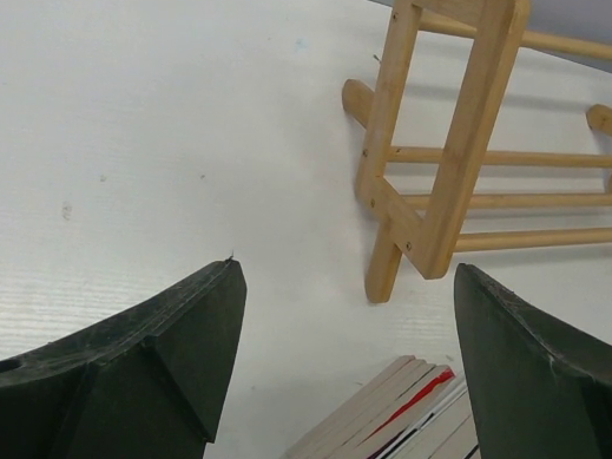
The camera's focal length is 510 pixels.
In this image, the depth of the spot at (x=251, y=406) is roughly 0.408 m.
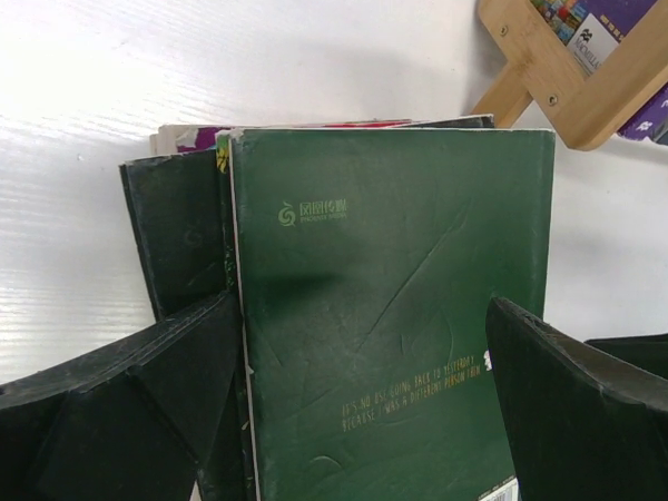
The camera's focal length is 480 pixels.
In this image, the depth of the spot at (x=509, y=157) is roughly 0.189 m.
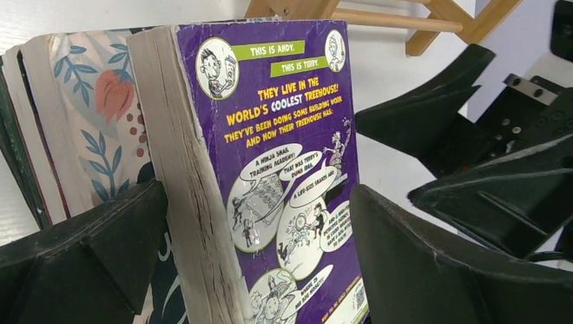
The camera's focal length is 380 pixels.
In this image, the depth of the spot at (x=114, y=141) is roughly 0.134 m.
